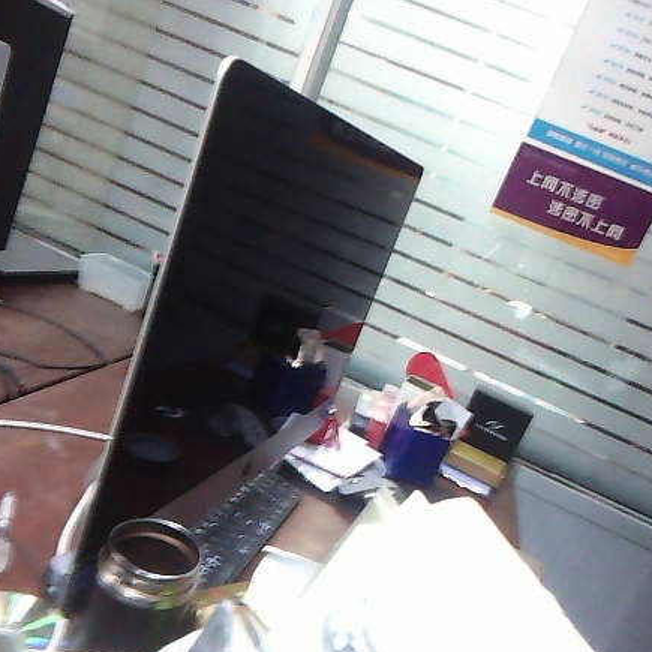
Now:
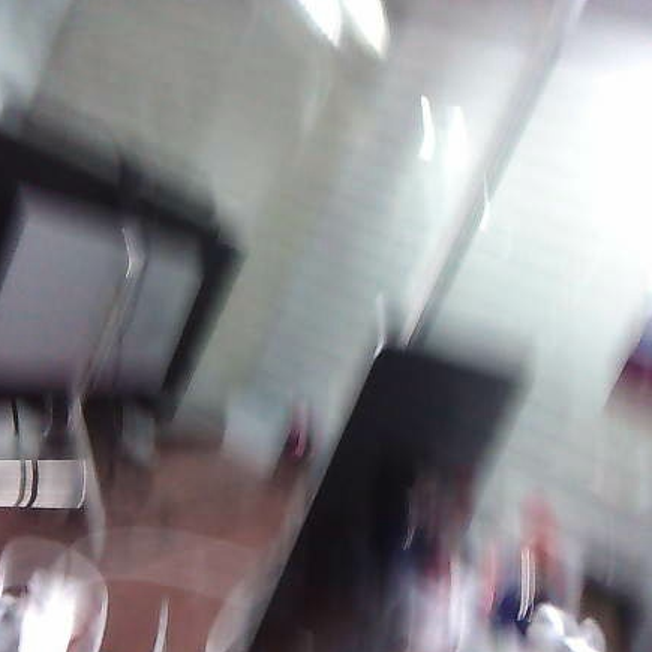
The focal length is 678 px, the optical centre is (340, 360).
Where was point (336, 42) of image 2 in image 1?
out of view
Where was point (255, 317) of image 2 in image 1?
[105, 137]
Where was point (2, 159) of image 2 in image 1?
out of view
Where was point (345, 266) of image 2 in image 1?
[207, 70]
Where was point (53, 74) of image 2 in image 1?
out of view
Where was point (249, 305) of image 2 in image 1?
[96, 123]
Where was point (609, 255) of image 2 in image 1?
[501, 48]
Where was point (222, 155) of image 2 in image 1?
out of view
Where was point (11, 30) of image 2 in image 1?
out of view
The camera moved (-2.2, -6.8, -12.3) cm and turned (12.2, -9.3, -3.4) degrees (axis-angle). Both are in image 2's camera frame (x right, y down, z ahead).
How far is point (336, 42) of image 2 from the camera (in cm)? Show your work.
Same point in image 1: out of view, so can't triangulate
Depth by eye ~ 183.1 cm
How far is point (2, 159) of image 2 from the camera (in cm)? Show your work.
Same point in image 1: out of view, so can't triangulate
Depth by eye ~ 81.8 cm
